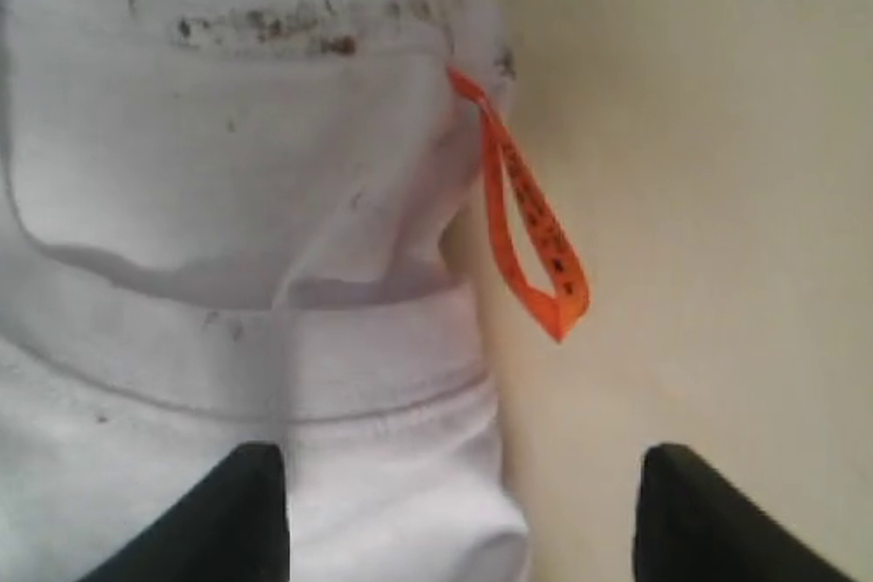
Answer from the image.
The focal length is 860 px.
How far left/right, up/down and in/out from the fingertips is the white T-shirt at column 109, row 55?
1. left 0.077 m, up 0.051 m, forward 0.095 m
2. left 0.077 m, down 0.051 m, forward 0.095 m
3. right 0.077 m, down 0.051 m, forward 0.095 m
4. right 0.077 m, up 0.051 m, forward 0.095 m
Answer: 1
